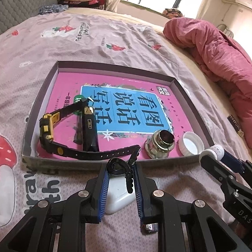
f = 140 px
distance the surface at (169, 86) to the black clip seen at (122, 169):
0.304 m.
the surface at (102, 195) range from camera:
0.080 m.
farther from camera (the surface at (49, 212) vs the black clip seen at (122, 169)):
The black clip seen at (122, 169).
